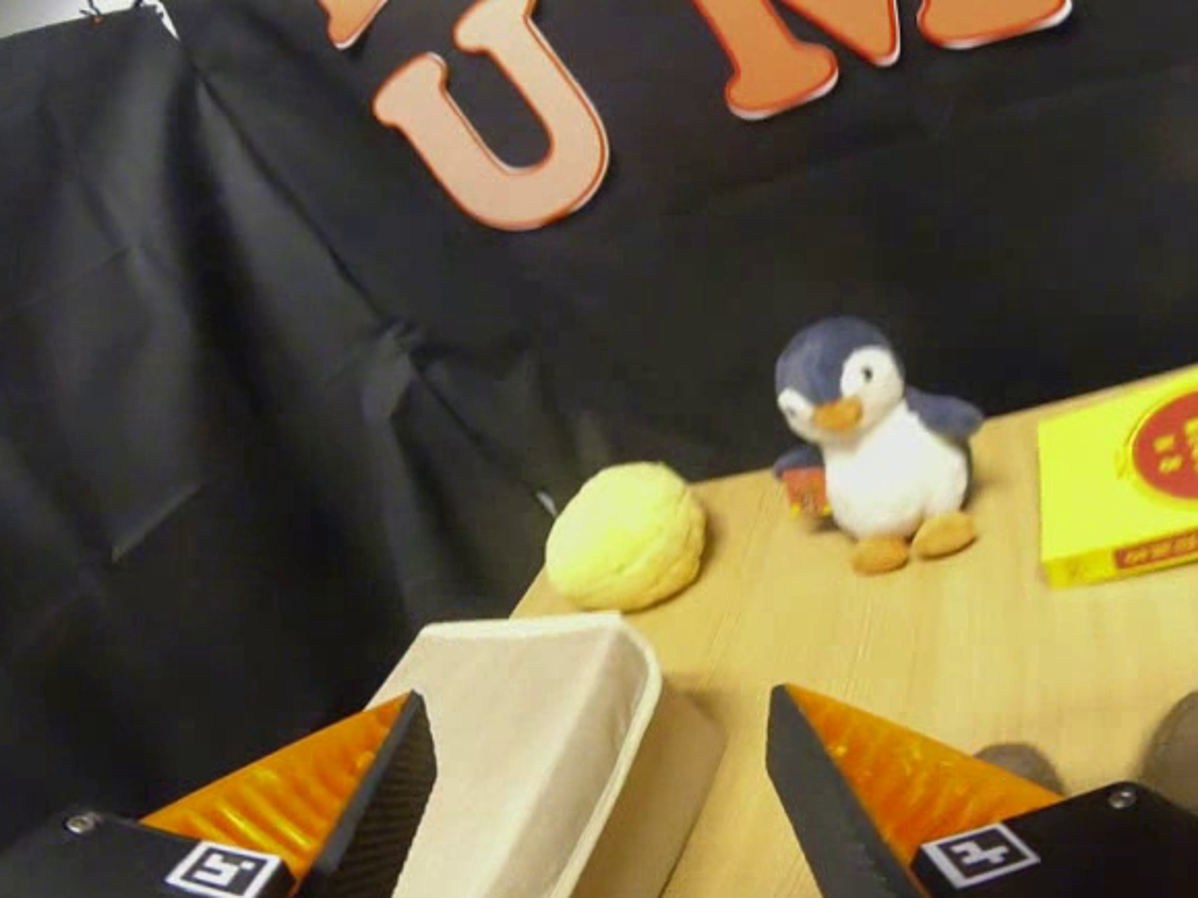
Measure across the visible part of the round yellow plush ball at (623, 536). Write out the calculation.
Physical size: about 14.6 cm
Opposite edges: (548, 533), (706, 541)
Apparent size = sqrt((706 - 548)^2 + (541 - 533)^2) = 158 px
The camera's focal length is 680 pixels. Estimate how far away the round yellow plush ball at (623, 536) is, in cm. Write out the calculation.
Depth = focal length * physical size / apparent size = 680 * 14.6 / 158 = 62.8 cm
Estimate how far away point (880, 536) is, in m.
0.482
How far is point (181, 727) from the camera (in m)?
0.700
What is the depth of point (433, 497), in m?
1.107
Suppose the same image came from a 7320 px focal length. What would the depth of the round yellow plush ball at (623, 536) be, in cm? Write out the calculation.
Depth = focal length * physical size / apparent size = 7320 * 14.6 / 158 = 676.4 cm
